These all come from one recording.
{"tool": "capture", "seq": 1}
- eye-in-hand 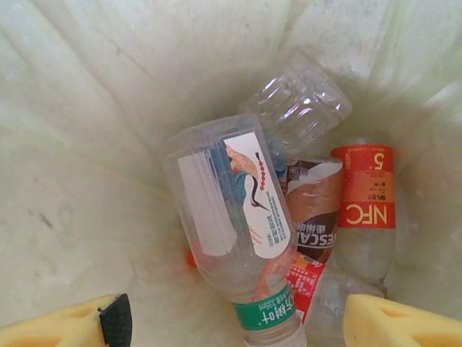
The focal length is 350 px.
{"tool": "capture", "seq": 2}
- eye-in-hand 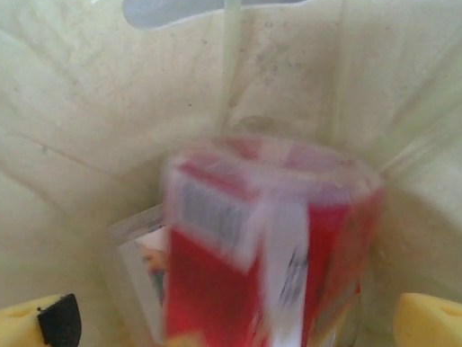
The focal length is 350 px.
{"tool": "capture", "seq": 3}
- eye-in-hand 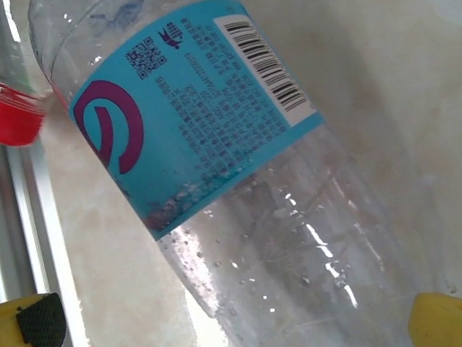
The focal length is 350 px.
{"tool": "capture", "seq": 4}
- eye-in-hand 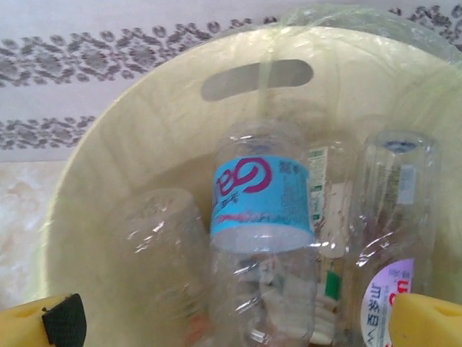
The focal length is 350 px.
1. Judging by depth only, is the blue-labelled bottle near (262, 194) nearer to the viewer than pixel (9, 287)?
Yes
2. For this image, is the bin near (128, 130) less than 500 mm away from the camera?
Yes
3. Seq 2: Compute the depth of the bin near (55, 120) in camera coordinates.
163 mm
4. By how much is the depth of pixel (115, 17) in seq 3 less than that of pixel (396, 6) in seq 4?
235 mm
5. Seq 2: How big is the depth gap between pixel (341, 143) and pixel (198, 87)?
47 mm
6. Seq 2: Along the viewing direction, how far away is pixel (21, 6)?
125 mm
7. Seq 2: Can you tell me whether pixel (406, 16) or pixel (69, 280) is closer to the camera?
Pixel (406, 16)
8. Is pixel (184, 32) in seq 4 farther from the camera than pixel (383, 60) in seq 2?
Yes
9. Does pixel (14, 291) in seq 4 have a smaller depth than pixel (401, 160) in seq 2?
No
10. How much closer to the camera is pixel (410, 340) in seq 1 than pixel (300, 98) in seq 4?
229 mm
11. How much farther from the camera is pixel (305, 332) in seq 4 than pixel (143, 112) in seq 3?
127 mm
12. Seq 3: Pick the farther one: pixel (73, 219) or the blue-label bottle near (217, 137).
Pixel (73, 219)
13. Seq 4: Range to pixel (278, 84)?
285 mm
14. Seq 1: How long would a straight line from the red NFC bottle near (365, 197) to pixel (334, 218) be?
34 mm
